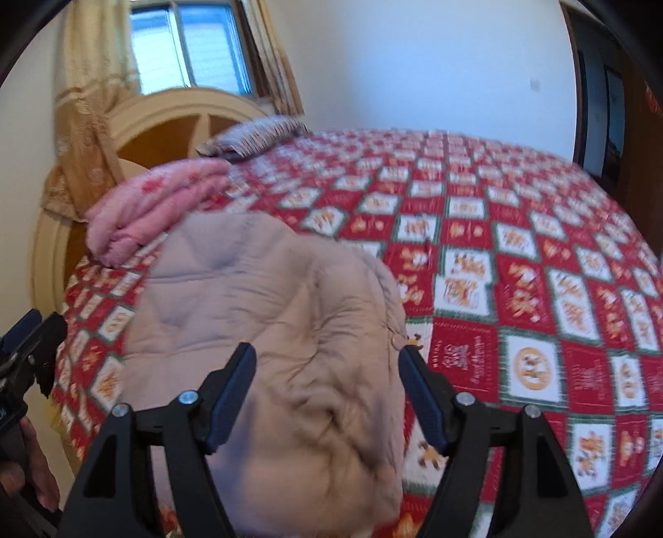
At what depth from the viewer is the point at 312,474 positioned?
0.369ft

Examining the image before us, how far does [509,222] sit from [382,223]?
26.0 centimetres

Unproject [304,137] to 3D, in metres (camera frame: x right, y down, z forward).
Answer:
(-0.114, -0.881, 1.359)

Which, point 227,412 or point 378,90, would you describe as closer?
point 227,412

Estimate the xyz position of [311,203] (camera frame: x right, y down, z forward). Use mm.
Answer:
(-27, -178, 557)

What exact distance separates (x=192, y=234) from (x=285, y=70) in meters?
1.957

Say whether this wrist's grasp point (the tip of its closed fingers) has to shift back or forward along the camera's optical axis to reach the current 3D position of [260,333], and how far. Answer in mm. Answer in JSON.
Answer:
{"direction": "forward", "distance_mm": 41}

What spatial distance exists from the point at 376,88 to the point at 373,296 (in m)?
2.204

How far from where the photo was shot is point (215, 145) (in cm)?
111.0

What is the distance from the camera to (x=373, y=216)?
485 mm

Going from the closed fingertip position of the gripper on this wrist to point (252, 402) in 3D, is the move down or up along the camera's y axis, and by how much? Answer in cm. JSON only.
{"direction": "down", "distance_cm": 3.2}

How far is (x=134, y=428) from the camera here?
0.053 m

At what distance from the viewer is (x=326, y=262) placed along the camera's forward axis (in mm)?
217

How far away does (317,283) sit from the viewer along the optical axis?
0.681 feet

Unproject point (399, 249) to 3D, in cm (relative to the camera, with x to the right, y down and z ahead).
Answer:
(12.3, -5.3, 39.4)

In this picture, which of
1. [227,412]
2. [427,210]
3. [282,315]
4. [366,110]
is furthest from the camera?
[366,110]

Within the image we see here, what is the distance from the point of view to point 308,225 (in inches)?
19.16

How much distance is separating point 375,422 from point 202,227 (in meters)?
0.244

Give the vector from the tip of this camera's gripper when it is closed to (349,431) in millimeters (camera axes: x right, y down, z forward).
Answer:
(13, 43, -10)

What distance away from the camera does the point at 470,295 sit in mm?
291

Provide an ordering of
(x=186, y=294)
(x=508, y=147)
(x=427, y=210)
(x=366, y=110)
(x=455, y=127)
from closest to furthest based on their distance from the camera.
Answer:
(x=186, y=294), (x=427, y=210), (x=508, y=147), (x=455, y=127), (x=366, y=110)

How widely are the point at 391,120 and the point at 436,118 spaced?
1.260 feet

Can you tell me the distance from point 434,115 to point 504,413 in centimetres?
226.0

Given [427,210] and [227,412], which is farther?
[427,210]

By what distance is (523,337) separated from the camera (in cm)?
22.5

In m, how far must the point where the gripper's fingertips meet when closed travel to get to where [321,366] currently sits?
0.018

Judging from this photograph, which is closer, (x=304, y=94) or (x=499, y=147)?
(x=499, y=147)
